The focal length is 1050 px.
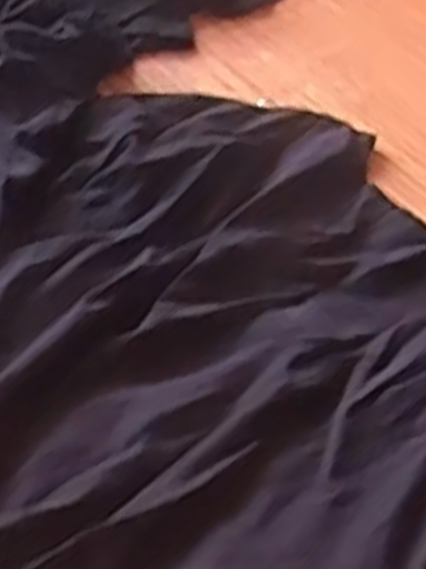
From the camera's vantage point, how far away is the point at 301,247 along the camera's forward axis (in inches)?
25.75

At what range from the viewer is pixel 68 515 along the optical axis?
51.4cm

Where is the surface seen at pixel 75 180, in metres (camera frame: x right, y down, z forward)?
(-0.092, -0.069, 0.702)

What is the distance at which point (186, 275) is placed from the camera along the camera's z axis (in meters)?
0.63

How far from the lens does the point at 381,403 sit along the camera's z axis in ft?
1.89

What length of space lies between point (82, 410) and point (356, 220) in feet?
0.74

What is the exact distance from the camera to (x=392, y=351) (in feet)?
2.00

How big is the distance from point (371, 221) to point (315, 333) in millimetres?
109

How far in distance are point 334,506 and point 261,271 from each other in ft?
0.56

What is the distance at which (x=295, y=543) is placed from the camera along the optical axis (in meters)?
0.51

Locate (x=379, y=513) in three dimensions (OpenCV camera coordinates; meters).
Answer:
(0.083, 0.113, 0.518)

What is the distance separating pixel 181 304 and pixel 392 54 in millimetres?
323

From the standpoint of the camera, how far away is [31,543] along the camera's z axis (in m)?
0.51

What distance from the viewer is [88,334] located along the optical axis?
58.7 cm

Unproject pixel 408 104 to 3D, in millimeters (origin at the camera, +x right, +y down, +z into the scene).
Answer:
(145, -133, 787)

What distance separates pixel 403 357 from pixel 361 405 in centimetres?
4.2

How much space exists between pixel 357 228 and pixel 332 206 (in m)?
0.02

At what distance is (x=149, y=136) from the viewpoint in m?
0.71
